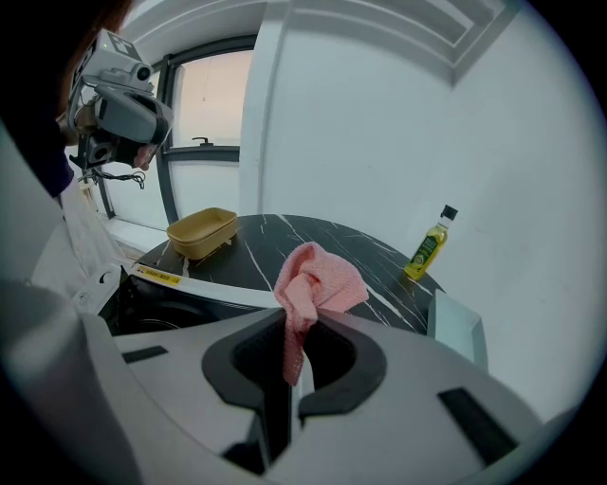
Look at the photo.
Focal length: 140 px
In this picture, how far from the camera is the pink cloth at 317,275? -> Depth: 4.1 inches.
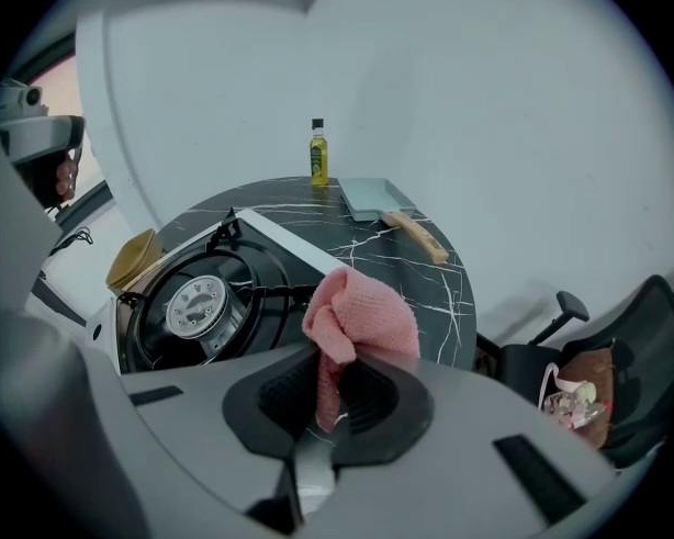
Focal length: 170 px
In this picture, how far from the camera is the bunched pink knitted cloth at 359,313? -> Depth: 4.0 inches.
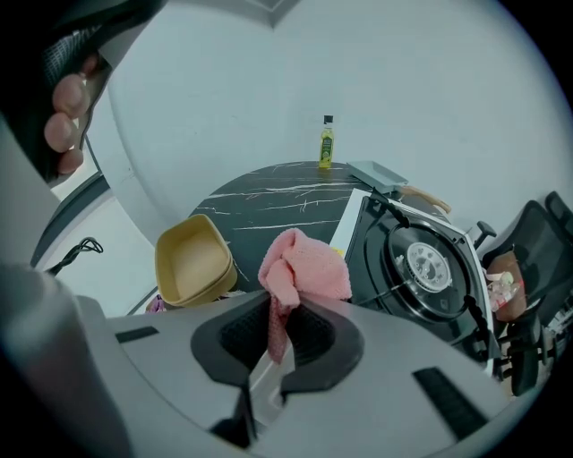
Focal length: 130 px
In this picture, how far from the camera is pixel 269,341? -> Depth: 3.5 inches.
